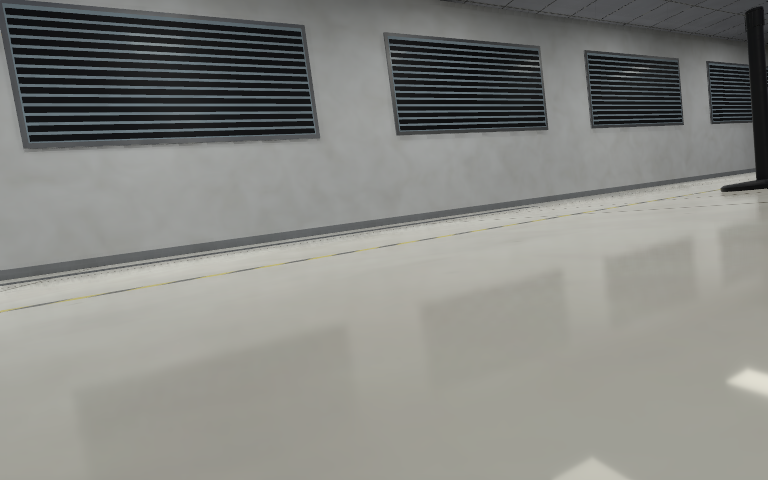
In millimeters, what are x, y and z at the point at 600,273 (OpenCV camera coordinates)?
(294, 45, 510)

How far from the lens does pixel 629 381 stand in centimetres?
22.3

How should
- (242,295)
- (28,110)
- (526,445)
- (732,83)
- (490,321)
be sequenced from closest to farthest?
(526,445), (490,321), (242,295), (28,110), (732,83)

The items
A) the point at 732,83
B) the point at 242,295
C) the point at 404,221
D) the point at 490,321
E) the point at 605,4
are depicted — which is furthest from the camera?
the point at 732,83

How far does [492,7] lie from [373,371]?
5731 millimetres

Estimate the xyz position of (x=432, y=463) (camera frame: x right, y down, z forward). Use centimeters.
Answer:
(2.2, 10.3, 17.4)

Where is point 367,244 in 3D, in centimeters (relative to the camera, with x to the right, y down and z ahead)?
(-7.2, 2.0, 163.0)

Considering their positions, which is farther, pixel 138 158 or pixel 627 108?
pixel 627 108

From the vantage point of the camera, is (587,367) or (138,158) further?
(138,158)

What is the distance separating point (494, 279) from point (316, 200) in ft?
11.528

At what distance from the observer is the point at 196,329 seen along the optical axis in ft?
1.622

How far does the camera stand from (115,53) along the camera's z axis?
318.7 centimetres

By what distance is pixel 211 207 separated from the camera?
352.1 cm

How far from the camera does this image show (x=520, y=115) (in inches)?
198.89

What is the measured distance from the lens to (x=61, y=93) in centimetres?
303.8

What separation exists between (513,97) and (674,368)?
17.675 feet

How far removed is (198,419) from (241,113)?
3.820m

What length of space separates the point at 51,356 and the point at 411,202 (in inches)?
159.57

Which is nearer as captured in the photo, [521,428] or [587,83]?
[521,428]

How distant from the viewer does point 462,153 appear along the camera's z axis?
15.403 feet

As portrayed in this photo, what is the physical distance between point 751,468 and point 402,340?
9.32 inches

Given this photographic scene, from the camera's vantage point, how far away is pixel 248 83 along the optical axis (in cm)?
362.8

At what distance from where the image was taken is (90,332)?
56.3cm
